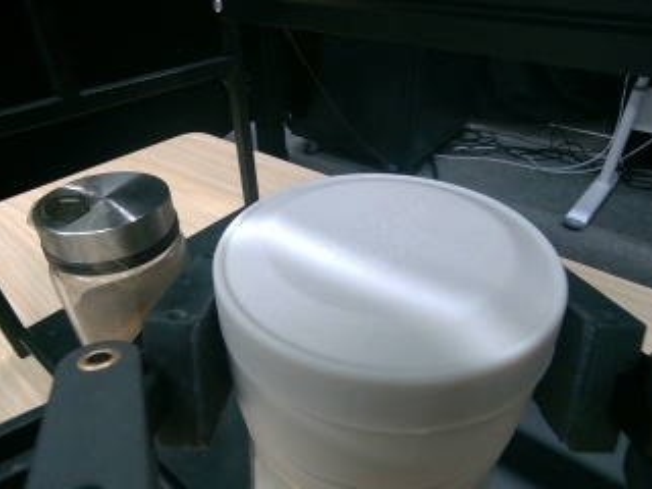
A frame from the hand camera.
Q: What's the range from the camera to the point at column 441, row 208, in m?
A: Somewhere near 0.088 metres.
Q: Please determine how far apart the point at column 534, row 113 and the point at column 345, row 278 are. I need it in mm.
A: 1851 millimetres or so.
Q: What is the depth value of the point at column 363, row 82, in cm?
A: The depth is 133.6 centimetres.
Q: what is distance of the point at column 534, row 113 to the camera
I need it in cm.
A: Estimated at 166.8 centimetres.
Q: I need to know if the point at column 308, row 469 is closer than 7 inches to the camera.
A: yes
